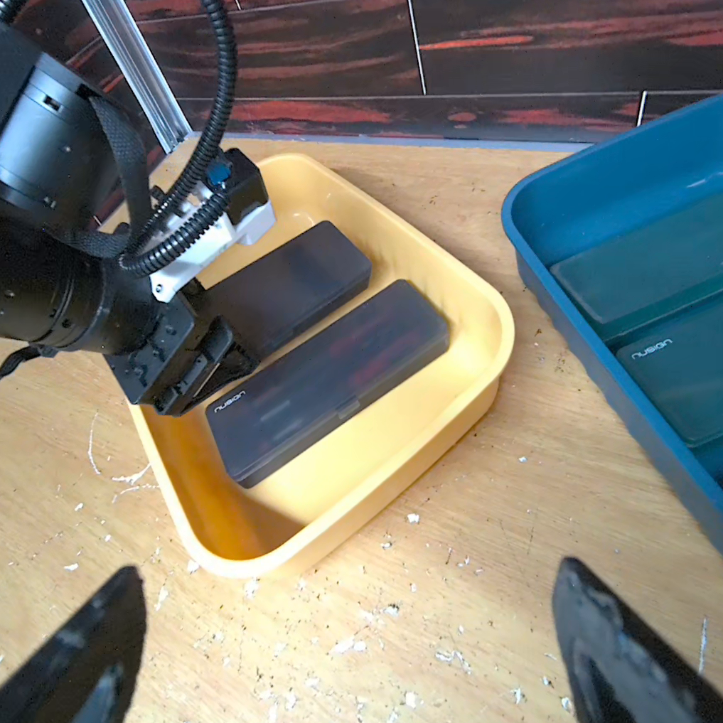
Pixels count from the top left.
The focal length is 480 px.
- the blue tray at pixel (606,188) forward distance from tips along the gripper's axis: 0.34 m
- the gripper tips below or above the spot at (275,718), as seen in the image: above
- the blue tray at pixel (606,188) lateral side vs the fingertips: right
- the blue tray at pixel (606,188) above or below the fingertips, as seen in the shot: above
